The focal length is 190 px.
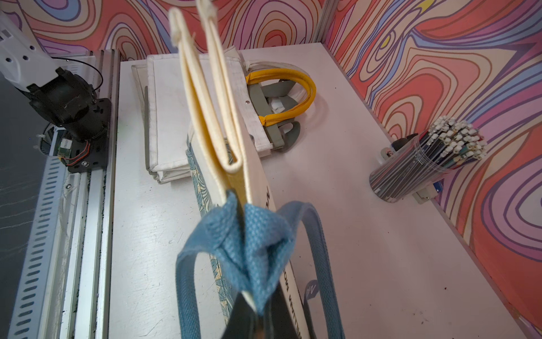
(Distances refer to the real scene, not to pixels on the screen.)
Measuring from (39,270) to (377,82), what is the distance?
0.883 meters

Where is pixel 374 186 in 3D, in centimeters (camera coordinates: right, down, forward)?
(26.9, 3.9, 45.3)

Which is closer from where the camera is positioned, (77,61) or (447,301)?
(447,301)

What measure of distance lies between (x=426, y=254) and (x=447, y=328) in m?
0.117

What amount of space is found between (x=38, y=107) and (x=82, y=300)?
0.320m

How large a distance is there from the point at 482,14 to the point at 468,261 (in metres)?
0.459

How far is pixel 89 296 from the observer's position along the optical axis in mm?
317

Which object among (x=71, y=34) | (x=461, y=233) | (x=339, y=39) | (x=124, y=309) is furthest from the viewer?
(x=339, y=39)

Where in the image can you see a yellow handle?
(286, 73)

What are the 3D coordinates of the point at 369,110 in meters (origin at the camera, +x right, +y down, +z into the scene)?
(0.346, -0.176, 0.607)

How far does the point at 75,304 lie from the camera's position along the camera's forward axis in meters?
0.315

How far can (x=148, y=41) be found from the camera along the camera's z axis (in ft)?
2.014

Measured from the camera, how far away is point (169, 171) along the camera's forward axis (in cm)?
38.3

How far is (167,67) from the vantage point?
0.490 metres

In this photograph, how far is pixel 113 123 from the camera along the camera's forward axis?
0.474 meters

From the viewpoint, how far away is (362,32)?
1.964 ft

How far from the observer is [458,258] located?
0.406 meters

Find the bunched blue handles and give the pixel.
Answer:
(257,235)

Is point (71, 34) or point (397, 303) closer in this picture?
point (397, 303)
